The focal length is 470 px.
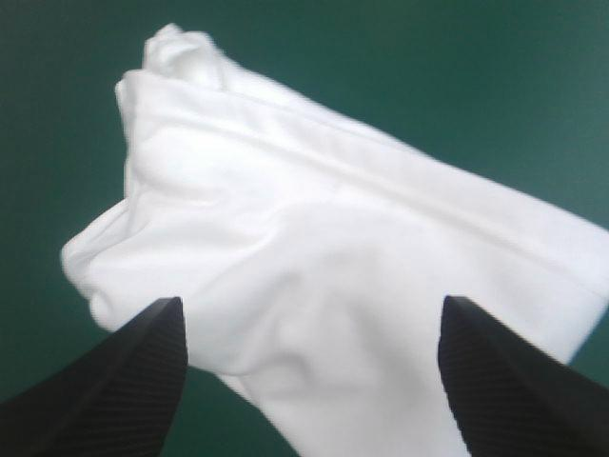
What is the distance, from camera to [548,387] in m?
0.078

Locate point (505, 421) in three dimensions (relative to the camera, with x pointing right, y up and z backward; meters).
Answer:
(0.037, -0.039, -0.086)

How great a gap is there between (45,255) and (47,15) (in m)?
0.205

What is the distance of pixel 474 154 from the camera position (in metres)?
0.221

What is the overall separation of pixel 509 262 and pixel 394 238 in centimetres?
5.4

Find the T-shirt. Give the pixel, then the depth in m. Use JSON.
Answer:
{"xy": [314, 228], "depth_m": 0.253}

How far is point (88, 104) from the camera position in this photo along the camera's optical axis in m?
0.365

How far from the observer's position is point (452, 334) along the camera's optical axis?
11.0 centimetres

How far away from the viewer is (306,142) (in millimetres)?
257

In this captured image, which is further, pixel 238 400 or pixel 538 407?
pixel 238 400

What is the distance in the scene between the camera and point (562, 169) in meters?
0.203

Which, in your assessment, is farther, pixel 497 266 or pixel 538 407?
pixel 497 266

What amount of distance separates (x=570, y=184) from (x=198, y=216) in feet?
0.597

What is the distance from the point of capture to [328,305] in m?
0.247

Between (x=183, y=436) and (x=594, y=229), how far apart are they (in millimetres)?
249

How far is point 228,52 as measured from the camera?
0.301 metres

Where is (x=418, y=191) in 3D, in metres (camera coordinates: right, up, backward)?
(0.056, 0.007, -0.231)

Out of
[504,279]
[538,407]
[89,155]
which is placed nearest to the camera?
[538,407]
